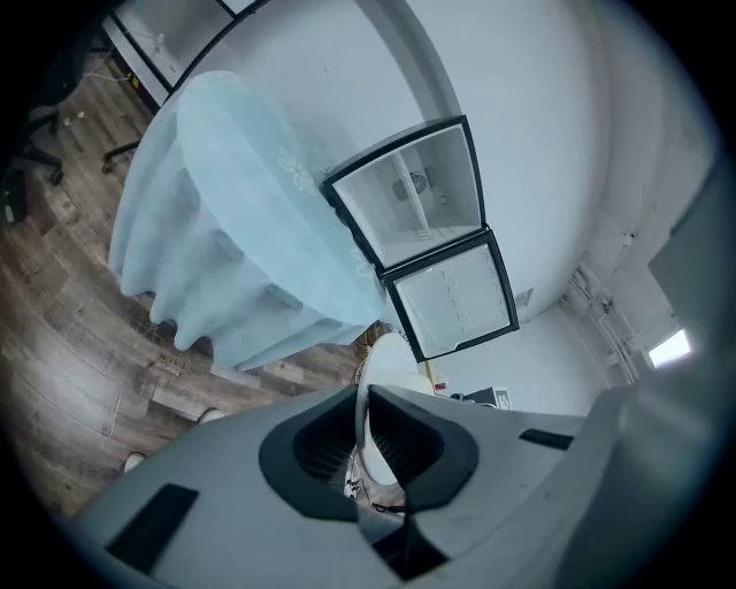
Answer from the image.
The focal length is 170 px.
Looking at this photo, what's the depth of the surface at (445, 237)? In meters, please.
It's 0.615 meters away.
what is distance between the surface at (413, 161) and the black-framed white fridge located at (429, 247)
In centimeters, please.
I get 34.7 centimeters.
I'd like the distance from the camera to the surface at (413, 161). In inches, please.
That's 22.1 inches.
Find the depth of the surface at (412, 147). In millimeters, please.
Estimated at 525 millimeters.
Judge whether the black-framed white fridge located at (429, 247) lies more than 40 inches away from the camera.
no
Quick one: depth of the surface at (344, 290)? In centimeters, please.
Approximately 38.8 centimeters.
